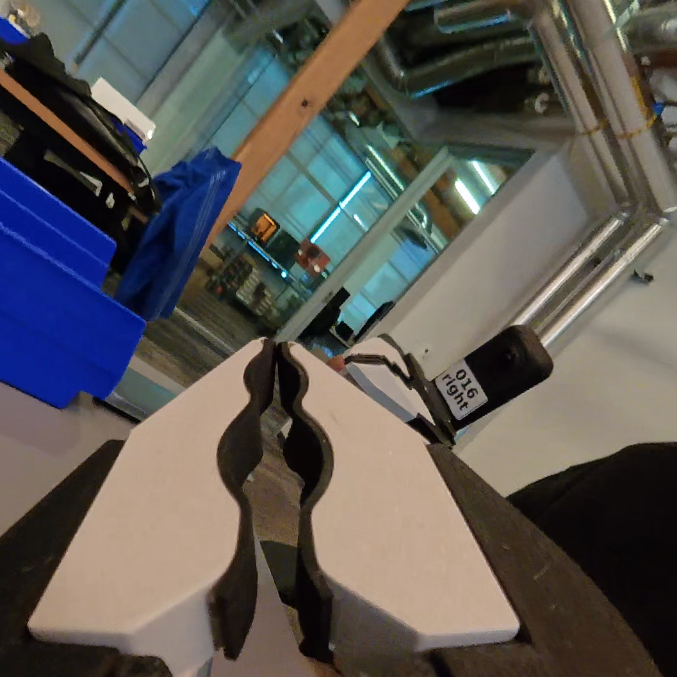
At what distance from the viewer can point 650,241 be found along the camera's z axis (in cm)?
306.2

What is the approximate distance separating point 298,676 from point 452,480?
325 millimetres

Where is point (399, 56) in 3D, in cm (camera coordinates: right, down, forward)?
(40.4, -204.7, 415.8)

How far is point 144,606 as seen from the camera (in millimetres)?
61

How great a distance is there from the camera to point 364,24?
9.206 ft

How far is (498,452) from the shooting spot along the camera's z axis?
301.2 centimetres

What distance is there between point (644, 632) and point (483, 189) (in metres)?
4.402

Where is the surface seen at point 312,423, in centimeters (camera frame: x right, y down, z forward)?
(-0.6, 1.7, 10.1)

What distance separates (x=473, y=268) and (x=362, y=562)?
340.8 centimetres

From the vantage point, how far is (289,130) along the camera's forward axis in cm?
284.1

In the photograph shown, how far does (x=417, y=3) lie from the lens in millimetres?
3131

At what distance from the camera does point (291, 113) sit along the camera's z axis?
9.250 feet

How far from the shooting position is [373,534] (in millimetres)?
76

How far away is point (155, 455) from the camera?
0.088m

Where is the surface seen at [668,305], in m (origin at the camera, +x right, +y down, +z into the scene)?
(1.675, -0.142, 2.915)
